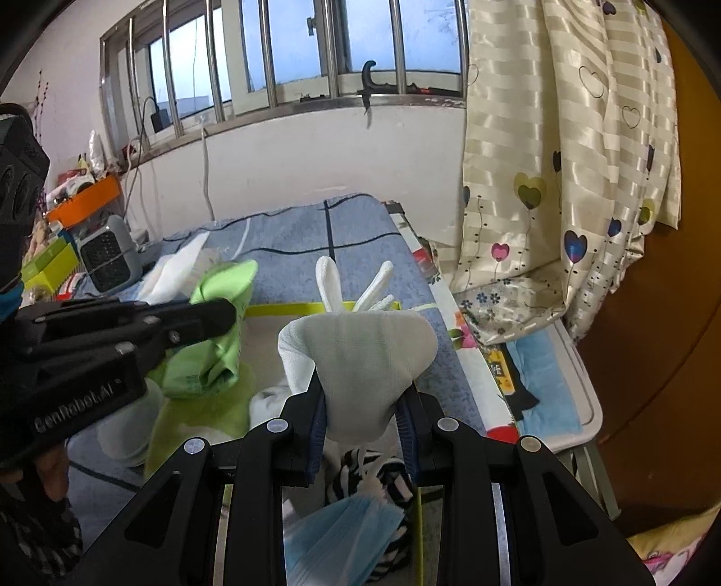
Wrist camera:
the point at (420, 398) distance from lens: 9 centimetres.
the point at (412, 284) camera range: 30 centimetres.
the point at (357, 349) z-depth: 10 centimetres.
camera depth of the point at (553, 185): 39 centimetres.
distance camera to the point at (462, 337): 23 centimetres.
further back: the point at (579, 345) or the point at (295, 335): The point at (579, 345).
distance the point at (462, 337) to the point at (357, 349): 16 centimetres.
